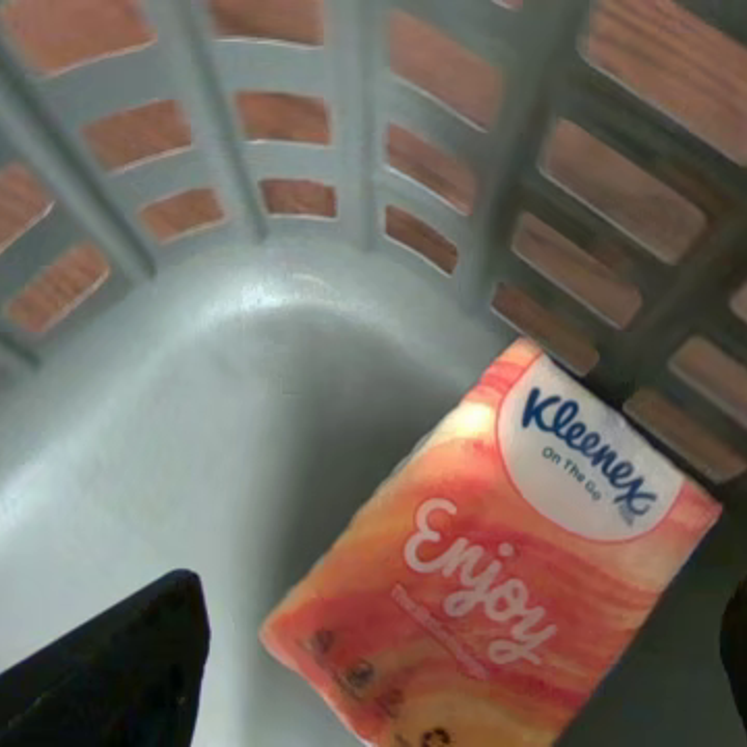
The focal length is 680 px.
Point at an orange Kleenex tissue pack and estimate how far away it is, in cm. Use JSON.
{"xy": [459, 621], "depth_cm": 11.4}
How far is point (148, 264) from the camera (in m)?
0.140
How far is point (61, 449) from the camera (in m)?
0.141
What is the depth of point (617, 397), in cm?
13.1
